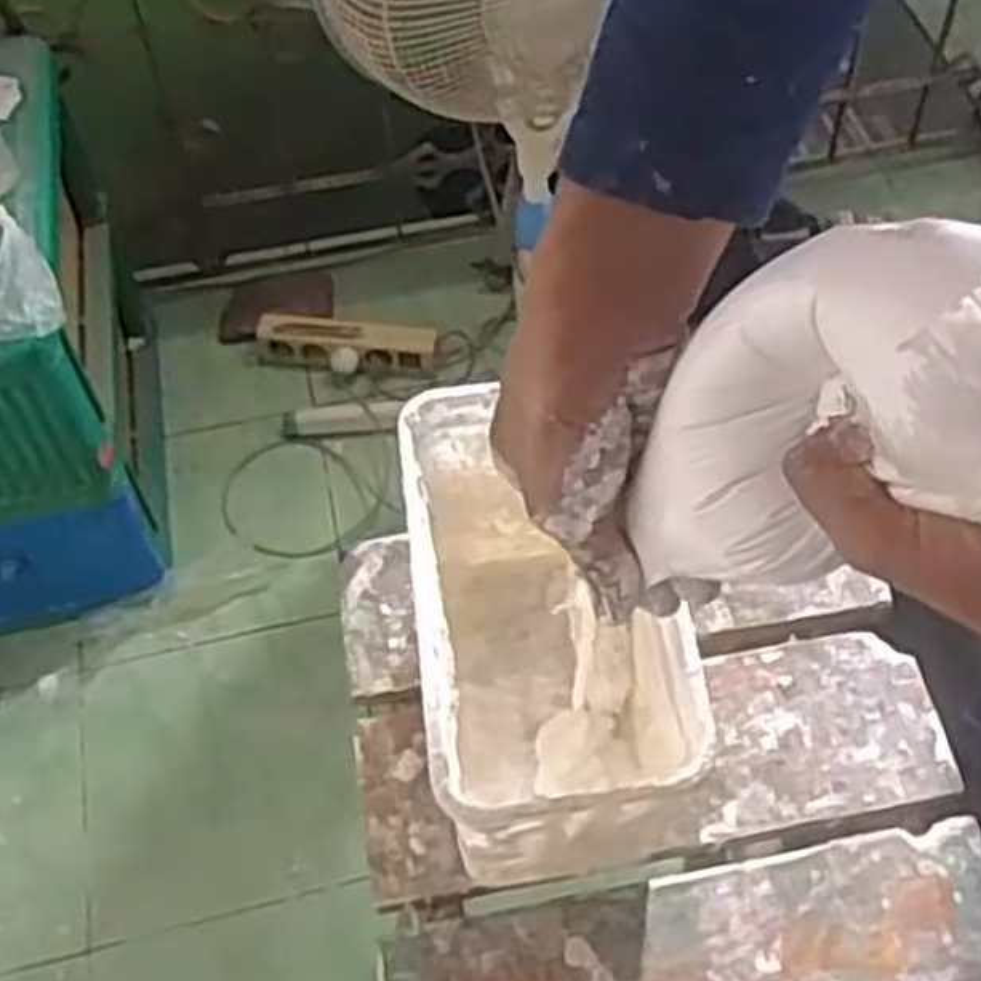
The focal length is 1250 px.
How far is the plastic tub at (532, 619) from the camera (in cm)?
58.3
